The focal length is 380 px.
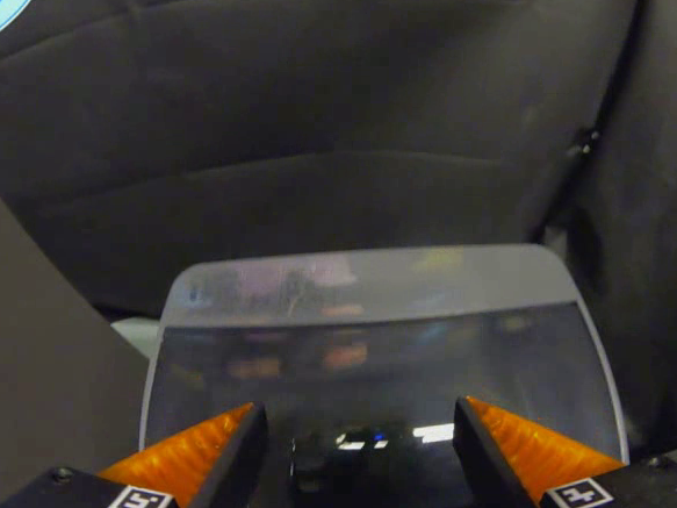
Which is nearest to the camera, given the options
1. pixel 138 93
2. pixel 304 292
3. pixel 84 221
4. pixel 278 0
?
pixel 304 292

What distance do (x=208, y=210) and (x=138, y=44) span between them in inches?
15.13

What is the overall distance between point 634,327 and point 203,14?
1.069m

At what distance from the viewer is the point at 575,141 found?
0.664 metres

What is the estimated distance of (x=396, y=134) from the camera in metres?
0.633

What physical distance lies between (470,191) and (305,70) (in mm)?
432

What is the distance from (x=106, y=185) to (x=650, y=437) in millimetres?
1377

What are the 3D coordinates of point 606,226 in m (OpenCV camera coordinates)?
(0.583, -0.073, 0.680)

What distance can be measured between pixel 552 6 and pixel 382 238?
2.131 feet

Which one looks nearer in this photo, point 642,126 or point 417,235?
point 642,126

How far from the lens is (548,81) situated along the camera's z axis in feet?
1.831

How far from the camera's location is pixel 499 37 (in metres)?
0.495

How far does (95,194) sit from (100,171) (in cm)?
6.3

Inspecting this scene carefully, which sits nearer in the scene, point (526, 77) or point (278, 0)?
point (278, 0)

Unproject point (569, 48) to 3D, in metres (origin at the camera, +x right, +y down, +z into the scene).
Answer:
(0.414, -0.436, 0.499)

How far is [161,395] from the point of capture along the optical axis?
26.1 centimetres

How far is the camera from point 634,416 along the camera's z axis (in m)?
0.650

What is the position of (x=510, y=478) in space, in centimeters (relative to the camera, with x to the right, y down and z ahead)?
(5.0, 7.7, 8.6)

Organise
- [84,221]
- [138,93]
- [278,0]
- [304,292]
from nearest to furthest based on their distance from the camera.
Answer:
[304,292], [278,0], [138,93], [84,221]

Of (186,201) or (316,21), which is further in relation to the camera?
(186,201)

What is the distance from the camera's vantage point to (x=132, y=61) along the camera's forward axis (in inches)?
17.90

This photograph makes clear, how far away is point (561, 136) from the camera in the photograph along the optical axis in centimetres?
65.4

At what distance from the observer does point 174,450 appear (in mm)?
107
